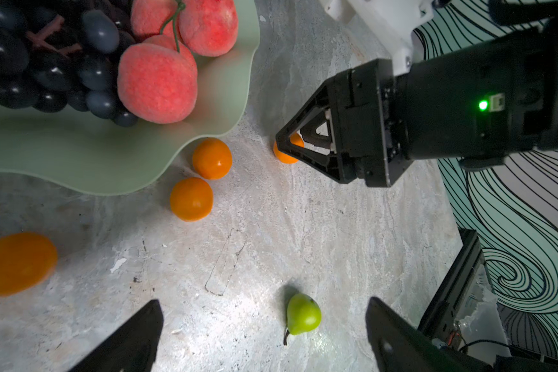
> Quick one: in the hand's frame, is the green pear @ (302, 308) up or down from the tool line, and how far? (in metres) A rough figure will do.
Down: 0.10 m.
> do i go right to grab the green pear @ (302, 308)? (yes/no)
Yes.
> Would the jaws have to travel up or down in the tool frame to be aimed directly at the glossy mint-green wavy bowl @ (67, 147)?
Up.
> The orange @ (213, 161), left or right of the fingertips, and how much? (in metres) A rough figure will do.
Left: 0.04 m.
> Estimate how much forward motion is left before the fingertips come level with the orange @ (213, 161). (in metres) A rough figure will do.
0.10 m.
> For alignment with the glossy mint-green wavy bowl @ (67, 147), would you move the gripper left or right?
Left.
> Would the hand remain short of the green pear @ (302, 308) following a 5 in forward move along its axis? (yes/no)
No.
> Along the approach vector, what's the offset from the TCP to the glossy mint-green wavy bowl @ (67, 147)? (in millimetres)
52 mm.
